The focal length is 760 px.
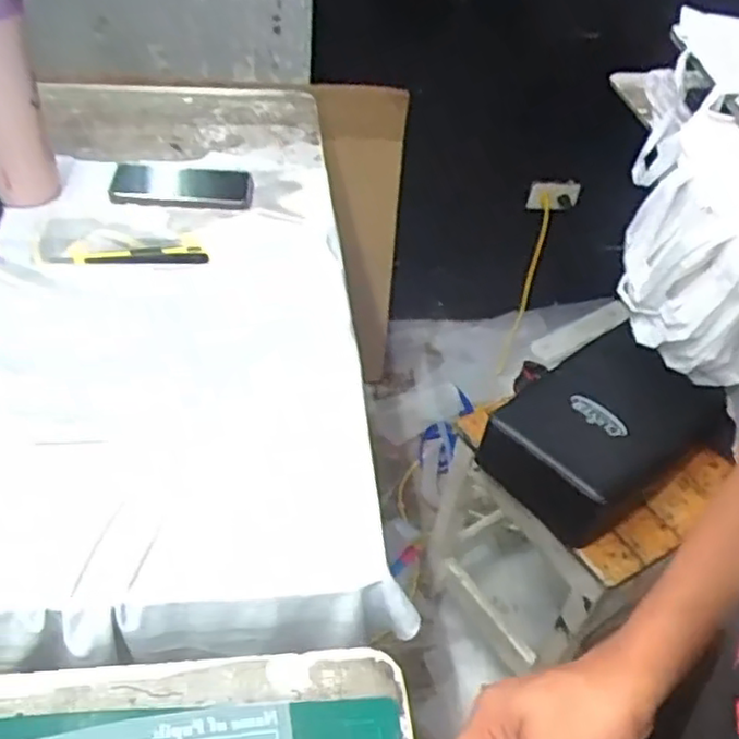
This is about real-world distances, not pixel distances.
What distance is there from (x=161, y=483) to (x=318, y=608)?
16.3 centimetres

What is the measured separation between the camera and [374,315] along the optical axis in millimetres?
1904

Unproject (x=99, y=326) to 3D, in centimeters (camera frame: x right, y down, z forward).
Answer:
(-26.0, -4.2, 73.0)

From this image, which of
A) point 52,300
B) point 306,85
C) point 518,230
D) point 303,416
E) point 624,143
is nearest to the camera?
point 303,416

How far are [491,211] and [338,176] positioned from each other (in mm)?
461

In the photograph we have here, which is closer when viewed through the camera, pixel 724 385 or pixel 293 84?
pixel 724 385

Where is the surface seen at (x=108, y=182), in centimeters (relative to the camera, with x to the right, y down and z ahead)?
(-31.5, -22.5, 91.3)

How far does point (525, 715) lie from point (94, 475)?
380 millimetres

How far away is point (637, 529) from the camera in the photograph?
1.040 metres

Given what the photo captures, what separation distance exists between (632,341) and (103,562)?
2.791 ft

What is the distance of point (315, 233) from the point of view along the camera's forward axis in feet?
2.934

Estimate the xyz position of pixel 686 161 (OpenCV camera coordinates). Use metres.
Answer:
(0.429, -0.281, 1.025)

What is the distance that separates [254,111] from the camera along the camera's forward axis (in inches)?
43.26

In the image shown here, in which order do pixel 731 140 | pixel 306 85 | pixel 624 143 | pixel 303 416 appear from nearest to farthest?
pixel 303 416 < pixel 731 140 < pixel 306 85 < pixel 624 143

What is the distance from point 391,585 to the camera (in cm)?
58.3

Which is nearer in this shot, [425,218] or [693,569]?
[693,569]

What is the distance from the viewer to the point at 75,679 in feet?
1.630

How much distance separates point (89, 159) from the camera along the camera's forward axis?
3.165 feet

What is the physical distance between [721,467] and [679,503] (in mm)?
103

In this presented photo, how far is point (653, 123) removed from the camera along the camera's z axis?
1217mm

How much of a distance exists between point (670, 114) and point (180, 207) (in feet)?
2.598

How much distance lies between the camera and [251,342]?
732mm

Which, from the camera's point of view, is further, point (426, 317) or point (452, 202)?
point (426, 317)
